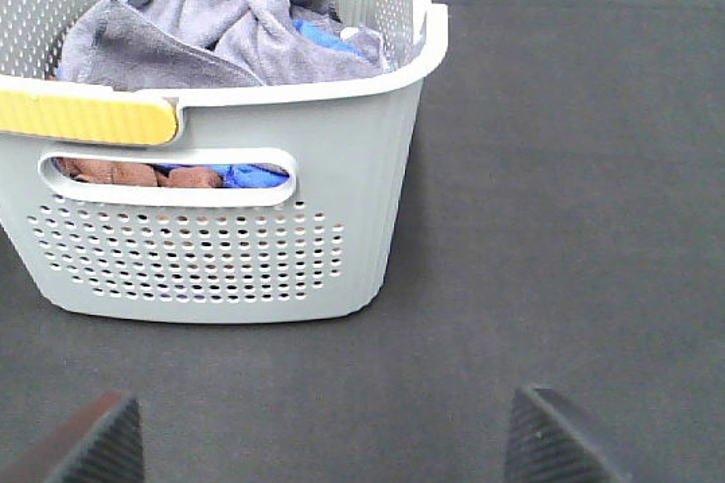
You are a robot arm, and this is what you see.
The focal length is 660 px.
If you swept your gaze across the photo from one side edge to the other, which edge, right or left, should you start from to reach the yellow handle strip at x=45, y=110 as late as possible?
Right.
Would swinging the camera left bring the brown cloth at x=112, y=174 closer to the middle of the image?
Yes.
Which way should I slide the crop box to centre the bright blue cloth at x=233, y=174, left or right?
Left.
